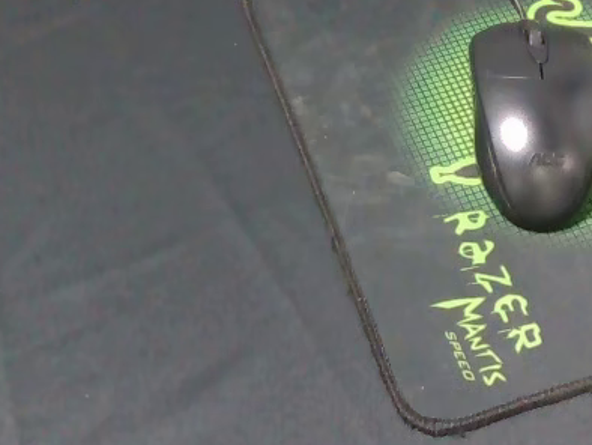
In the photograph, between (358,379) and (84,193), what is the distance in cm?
15.9

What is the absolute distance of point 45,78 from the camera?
472 mm

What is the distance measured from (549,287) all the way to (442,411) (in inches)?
2.86

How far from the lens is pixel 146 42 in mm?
481

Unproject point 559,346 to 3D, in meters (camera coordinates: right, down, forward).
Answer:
(0.108, 0.051, 0.372)

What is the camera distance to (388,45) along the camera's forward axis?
0.465 metres

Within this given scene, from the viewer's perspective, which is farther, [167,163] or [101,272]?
[167,163]

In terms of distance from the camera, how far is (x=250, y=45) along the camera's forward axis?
1.556 ft

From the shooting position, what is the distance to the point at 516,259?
394 mm

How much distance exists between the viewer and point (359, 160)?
1.406ft

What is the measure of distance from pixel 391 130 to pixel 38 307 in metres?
0.181

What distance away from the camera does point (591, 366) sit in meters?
0.367

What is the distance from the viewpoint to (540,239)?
0.398 metres

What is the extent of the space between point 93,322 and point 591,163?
22.4 centimetres

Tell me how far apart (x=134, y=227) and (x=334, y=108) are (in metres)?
0.113

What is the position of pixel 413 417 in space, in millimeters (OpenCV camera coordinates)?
(47, 77, 361)

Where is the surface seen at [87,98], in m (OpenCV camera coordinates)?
(-0.105, -0.062, 0.463)

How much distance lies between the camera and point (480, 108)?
0.404 meters

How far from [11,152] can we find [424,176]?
7.87 inches

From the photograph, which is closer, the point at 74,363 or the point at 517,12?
the point at 74,363

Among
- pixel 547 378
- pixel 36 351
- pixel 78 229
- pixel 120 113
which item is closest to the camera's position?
pixel 547 378

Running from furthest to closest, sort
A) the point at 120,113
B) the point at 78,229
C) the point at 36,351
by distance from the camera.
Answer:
the point at 120,113 → the point at 78,229 → the point at 36,351

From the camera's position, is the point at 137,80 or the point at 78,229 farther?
the point at 137,80
